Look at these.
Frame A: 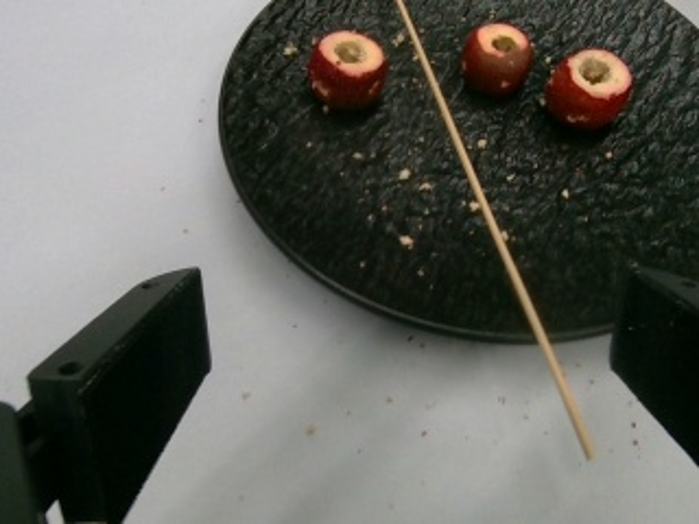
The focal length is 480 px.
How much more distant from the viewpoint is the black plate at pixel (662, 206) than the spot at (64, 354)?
105 mm.

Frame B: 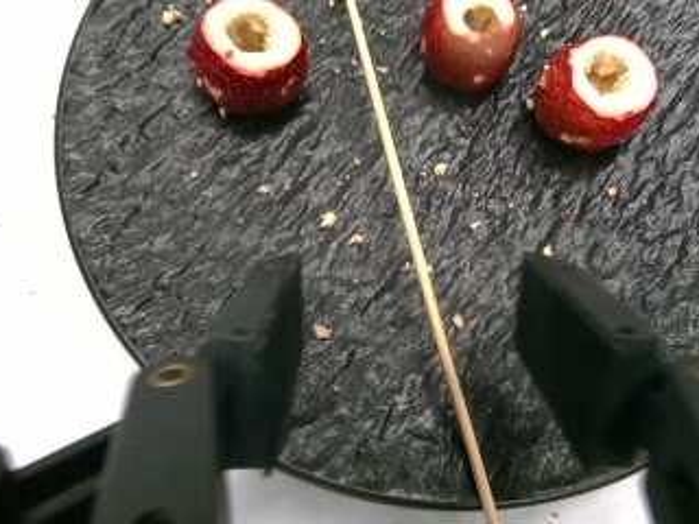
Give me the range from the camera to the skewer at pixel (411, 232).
131 mm.

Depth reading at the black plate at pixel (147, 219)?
124 mm.

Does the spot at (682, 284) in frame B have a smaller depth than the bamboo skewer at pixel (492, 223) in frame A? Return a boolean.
True

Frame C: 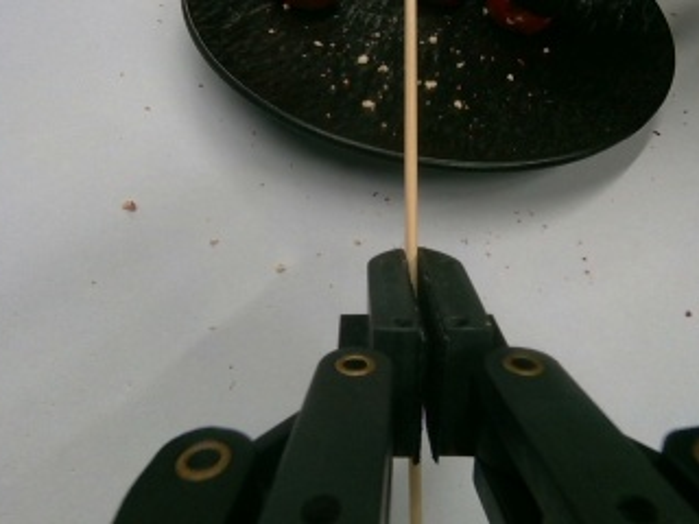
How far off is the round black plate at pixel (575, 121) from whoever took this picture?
174 mm.

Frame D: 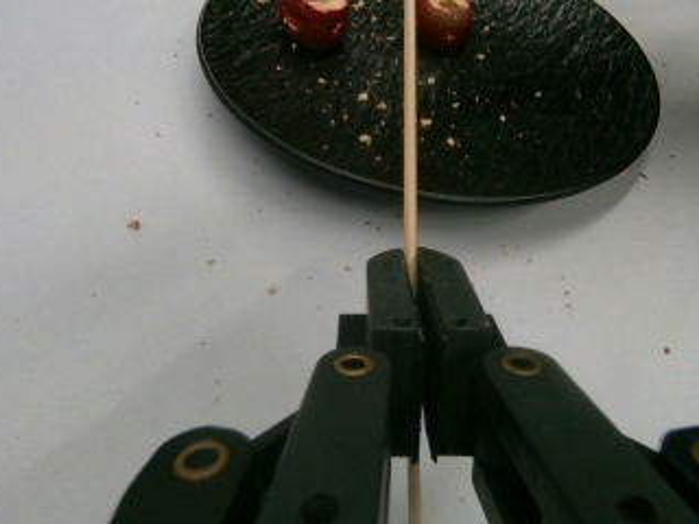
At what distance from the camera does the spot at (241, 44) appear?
207 mm.

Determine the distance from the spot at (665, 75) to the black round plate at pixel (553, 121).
108 mm.

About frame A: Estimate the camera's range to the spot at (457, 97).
204 mm.

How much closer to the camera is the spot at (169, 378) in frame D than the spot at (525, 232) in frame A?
31 mm.

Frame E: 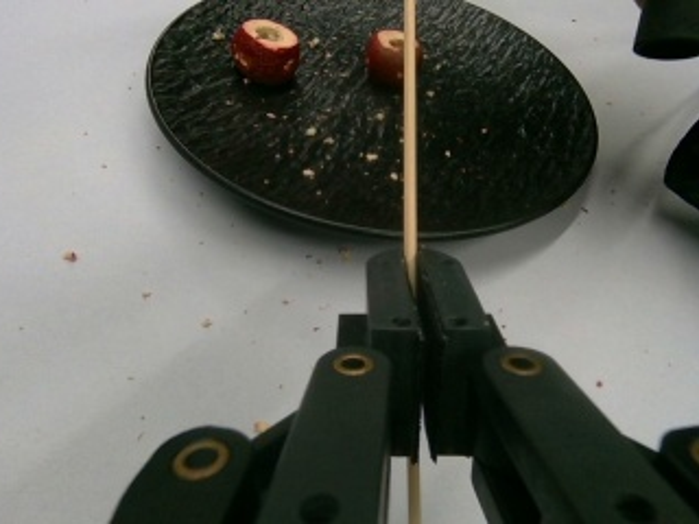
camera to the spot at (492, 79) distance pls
253 mm.

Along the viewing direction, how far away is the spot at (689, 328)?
179 mm.

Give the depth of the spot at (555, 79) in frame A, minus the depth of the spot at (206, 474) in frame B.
137 mm.

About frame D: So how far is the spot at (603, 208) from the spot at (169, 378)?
177 mm.

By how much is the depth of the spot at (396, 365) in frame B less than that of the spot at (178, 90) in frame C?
72 mm.

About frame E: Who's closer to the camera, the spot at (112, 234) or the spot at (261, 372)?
The spot at (261, 372).

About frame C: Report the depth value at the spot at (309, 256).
155 mm.

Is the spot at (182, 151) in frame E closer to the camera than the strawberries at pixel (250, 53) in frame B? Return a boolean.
False

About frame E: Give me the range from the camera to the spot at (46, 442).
131 mm.

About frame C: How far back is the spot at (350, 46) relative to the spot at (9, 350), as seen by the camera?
66 mm.

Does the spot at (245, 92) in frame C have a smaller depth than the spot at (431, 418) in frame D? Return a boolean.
False

